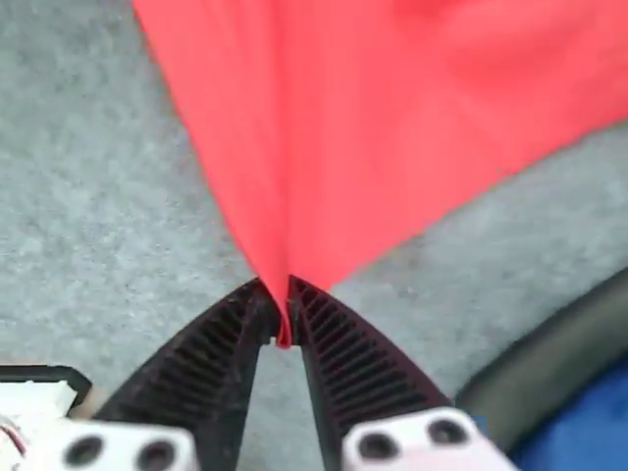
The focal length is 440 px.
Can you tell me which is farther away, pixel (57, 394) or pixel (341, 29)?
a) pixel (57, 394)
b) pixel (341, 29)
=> a) pixel (57, 394)
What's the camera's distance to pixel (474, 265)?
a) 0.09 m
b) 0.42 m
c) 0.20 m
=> c) 0.20 m
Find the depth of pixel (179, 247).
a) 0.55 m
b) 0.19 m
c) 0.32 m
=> b) 0.19 m
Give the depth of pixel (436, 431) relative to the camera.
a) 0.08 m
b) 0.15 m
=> a) 0.08 m
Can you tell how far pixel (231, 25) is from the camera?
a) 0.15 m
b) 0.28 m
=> a) 0.15 m
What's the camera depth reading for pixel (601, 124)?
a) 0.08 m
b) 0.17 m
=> b) 0.17 m
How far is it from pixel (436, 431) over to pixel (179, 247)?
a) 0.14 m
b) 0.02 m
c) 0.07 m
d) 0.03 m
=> a) 0.14 m
